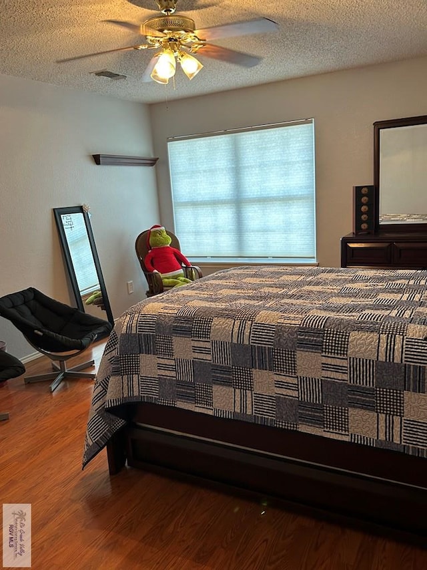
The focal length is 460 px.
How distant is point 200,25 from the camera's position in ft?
9.52

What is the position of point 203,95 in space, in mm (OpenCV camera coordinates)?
(-112, -2046, 5016)

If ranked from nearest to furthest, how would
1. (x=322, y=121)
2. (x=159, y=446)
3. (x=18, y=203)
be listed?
(x=159, y=446), (x=18, y=203), (x=322, y=121)

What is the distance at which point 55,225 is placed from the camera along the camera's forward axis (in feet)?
13.8

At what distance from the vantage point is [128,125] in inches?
199

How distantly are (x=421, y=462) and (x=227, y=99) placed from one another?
4.23 metres

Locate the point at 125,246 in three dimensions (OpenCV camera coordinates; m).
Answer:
(-0.97, -0.43, 5.09)

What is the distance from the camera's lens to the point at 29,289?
3.63m

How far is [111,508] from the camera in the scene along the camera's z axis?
204 cm

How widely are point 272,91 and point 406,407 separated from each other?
390 centimetres

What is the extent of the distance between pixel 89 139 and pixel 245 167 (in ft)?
5.40

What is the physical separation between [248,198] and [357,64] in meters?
1.66

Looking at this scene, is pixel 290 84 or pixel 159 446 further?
pixel 290 84

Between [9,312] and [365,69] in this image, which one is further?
[365,69]

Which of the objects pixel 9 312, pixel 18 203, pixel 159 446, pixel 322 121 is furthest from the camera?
pixel 322 121

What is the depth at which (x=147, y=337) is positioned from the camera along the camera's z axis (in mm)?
2098

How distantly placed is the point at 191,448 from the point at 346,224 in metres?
3.25

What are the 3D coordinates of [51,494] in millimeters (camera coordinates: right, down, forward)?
(-760, 981, 2176)

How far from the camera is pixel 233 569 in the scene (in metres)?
1.68

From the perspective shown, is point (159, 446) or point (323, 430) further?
point (159, 446)

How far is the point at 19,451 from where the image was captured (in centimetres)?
256

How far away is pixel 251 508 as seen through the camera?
77.9 inches

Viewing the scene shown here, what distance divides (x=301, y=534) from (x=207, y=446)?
51 cm
